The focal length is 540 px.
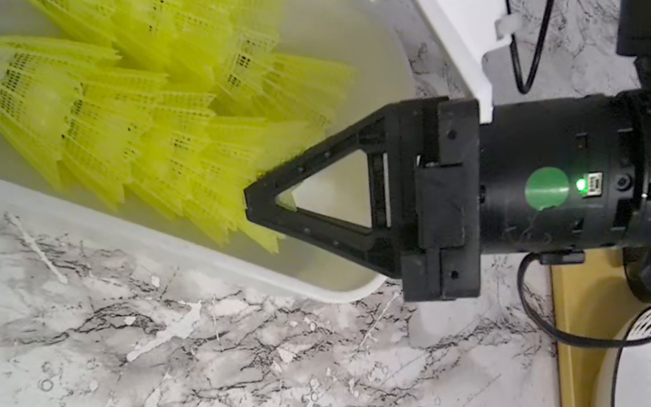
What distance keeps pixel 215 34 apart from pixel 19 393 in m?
0.184

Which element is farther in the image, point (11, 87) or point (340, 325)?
point (340, 325)

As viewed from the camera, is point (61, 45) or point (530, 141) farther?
point (61, 45)

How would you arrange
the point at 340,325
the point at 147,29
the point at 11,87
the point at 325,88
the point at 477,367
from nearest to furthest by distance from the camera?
the point at 11,87, the point at 147,29, the point at 325,88, the point at 340,325, the point at 477,367

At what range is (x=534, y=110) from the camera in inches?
8.11

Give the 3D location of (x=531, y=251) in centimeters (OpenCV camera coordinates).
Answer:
(8.0, 1.9, 21.5)

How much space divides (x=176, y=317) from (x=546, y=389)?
334 millimetres

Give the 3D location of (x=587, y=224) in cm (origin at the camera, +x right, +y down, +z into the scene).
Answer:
(9.4, 0.9, 20.3)

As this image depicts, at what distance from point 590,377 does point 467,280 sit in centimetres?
36.2

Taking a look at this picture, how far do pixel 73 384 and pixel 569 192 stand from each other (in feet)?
0.734

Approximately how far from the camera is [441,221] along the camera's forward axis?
7.58 inches

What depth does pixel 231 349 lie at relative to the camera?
0.289 metres

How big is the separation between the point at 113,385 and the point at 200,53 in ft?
0.525

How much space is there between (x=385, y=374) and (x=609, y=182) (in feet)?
0.654

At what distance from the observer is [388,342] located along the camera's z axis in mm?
358

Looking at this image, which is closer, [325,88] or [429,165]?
[429,165]

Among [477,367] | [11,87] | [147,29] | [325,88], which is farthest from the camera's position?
[477,367]

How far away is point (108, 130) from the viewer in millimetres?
234

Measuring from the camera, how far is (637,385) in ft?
1.692

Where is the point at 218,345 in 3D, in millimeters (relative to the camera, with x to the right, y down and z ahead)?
(-59, 74, 285)

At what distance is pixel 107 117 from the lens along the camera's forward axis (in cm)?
23.4

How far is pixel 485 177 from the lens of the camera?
20.0 cm

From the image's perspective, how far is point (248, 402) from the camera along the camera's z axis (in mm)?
287
